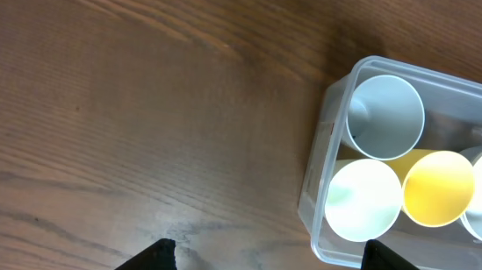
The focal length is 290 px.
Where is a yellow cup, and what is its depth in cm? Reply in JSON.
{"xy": [435, 172], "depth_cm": 28.1}
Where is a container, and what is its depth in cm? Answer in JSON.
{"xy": [479, 115], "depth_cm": 32.9}
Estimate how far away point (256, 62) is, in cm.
32.4
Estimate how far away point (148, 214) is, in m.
0.322
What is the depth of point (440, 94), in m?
0.294
